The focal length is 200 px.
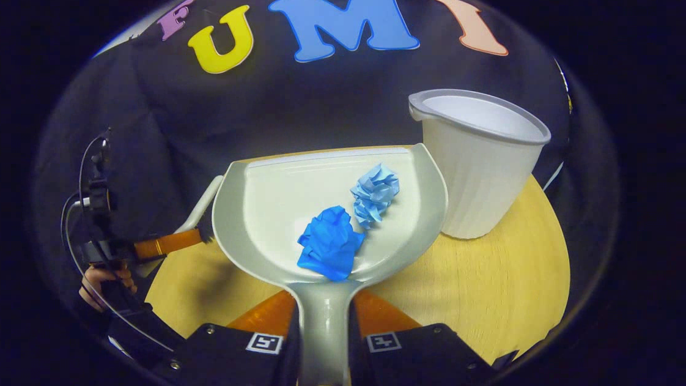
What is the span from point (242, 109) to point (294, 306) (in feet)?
3.062

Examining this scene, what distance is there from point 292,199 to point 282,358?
144 mm

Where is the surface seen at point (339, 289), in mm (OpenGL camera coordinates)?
(-1, -67, -112)

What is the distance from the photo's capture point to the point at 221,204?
0.149 meters

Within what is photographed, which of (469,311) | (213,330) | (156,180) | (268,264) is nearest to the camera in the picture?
(213,330)

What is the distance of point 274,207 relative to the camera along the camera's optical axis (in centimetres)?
17.2

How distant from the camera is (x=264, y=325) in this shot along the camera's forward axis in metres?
0.073

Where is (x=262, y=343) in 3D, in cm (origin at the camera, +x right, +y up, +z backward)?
(-3.1, -6.8, -5.4)

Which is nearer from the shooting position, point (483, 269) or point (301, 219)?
point (301, 219)

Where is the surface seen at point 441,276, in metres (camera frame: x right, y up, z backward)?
(0.188, -0.165, -0.311)

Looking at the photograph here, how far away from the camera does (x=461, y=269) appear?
0.309 meters

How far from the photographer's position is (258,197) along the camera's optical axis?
17.6cm

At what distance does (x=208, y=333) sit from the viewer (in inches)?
2.00

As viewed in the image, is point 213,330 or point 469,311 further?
point 469,311

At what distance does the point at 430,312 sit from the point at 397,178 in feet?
0.905

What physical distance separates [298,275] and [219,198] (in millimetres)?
100

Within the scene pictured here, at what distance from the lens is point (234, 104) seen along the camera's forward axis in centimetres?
74.1

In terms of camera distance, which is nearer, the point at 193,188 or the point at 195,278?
the point at 195,278

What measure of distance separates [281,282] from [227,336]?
0.067m

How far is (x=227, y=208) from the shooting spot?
15.3 cm

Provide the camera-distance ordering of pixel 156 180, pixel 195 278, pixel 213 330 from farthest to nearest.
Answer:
1. pixel 156 180
2. pixel 195 278
3. pixel 213 330

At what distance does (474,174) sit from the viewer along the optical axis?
0.220 meters

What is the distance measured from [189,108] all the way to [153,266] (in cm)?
89.2
